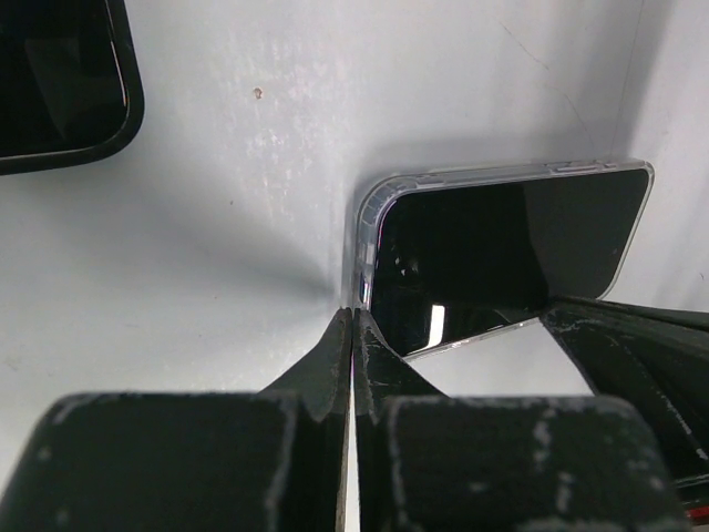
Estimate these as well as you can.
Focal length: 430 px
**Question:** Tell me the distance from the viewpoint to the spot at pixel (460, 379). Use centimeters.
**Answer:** I'd estimate 21 cm.

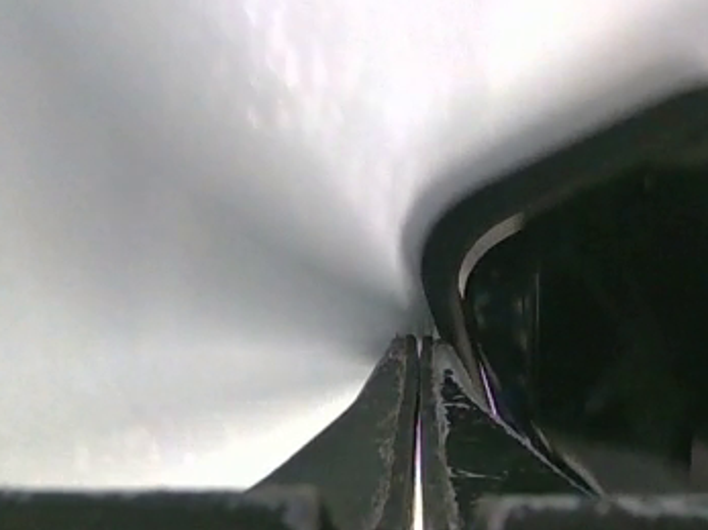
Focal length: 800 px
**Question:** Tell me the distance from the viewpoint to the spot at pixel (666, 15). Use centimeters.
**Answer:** I'd estimate 14 cm.

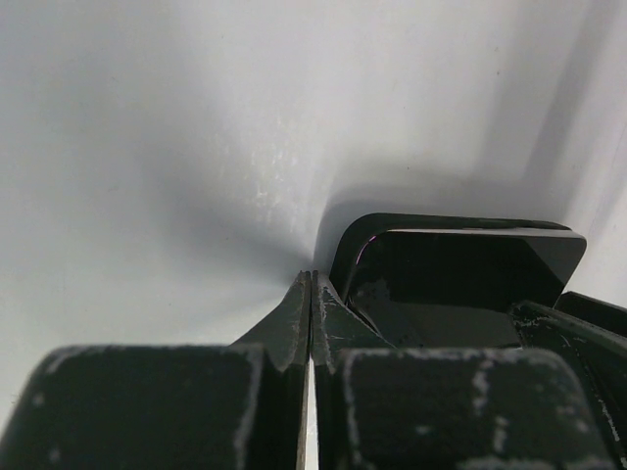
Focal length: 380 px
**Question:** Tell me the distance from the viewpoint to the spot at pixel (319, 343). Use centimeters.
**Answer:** I'd estimate 8 cm.

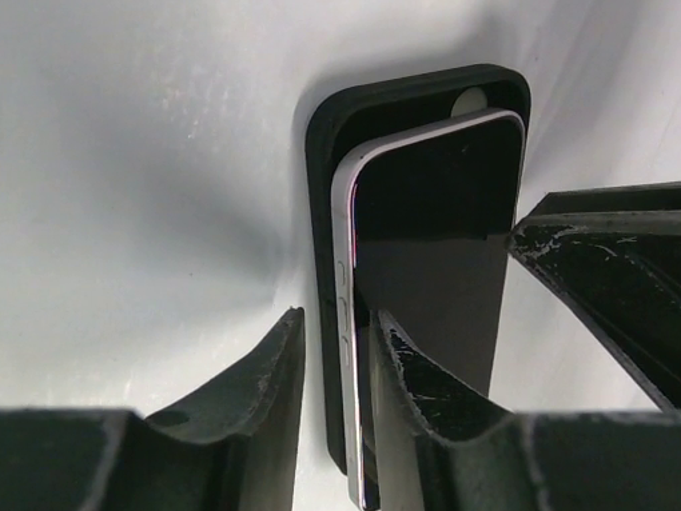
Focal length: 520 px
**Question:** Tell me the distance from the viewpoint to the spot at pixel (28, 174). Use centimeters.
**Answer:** I'd estimate 11 cm.

